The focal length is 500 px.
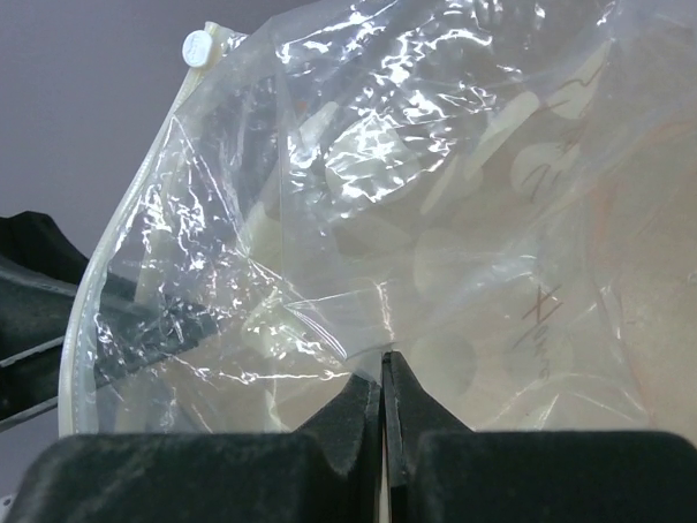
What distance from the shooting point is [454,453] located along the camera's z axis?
3.4 cm

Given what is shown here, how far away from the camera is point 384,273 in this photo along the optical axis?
222 millimetres

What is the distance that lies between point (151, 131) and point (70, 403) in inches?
20.41

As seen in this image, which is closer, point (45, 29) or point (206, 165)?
point (206, 165)

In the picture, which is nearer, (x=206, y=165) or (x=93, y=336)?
(x=93, y=336)

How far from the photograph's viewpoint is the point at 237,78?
0.673 feet

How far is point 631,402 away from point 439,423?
33.1cm

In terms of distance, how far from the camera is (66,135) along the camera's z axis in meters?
0.573

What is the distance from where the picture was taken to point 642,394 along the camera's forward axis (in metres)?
0.340

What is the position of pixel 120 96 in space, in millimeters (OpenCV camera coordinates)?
(-258, -188, 593)

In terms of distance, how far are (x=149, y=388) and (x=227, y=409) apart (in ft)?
0.095

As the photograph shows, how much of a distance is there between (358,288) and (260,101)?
0.086m

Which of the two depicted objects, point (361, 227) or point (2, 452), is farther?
point (2, 452)

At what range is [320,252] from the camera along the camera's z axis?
0.685 feet

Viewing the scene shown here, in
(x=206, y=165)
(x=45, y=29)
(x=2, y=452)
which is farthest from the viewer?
(x=2, y=452)

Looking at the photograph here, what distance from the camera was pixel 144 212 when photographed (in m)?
0.197

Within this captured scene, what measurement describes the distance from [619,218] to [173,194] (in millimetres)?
358

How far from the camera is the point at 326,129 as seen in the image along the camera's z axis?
0.669 feet

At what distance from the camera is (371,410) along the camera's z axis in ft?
0.318

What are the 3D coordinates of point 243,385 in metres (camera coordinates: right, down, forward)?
(-0.040, 0.048, 0.196)

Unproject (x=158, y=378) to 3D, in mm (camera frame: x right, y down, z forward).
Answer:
(-70, 44, 191)

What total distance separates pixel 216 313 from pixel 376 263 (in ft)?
0.230

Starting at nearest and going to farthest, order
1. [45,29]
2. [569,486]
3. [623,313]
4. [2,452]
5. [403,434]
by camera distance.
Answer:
[569,486], [403,434], [623,313], [45,29], [2,452]
